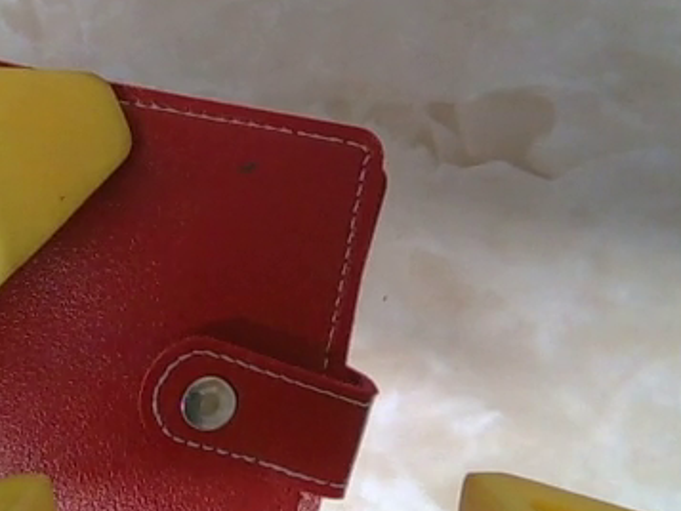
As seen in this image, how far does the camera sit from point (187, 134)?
0.442ft

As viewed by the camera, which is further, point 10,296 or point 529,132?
point 529,132

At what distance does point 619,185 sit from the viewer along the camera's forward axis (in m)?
0.230

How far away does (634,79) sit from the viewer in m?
0.231

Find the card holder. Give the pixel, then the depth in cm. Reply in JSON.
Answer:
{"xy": [195, 277], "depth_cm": 13.5}

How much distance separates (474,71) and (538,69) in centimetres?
2.0

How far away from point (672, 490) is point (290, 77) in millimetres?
175

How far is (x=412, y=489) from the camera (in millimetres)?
242

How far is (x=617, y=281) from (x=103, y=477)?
15.9 centimetres

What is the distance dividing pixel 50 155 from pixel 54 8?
22.6 cm

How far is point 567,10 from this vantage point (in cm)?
23.9

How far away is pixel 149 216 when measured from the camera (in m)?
0.134

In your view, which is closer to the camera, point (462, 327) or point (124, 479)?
point (124, 479)

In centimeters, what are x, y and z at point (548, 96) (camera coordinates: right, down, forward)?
(6.4, -4.9, 23.9)

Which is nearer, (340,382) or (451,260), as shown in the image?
(340,382)

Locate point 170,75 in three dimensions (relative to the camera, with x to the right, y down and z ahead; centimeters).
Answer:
(-6.6, -7.0, 28.4)

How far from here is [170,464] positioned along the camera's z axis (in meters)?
0.135

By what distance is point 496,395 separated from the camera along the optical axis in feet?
0.776
